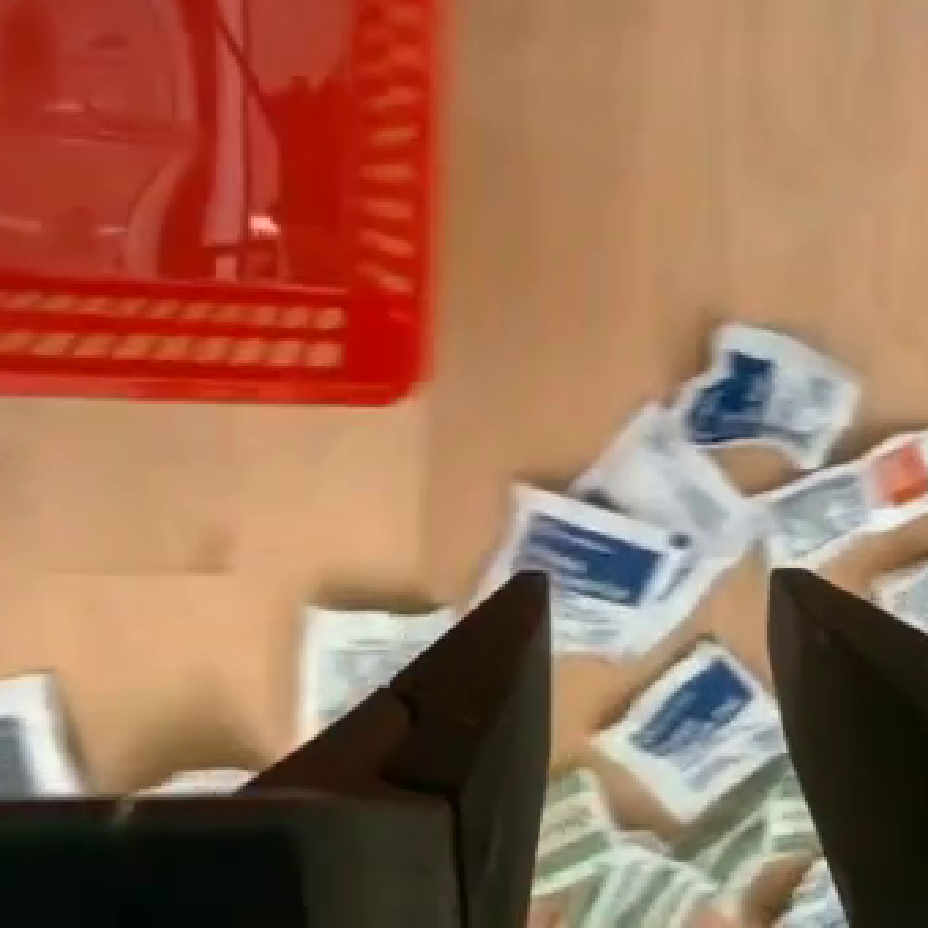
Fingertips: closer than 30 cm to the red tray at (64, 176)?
Yep.

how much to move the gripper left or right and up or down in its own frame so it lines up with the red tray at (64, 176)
Left by 12.1 cm, up by 4.5 cm.

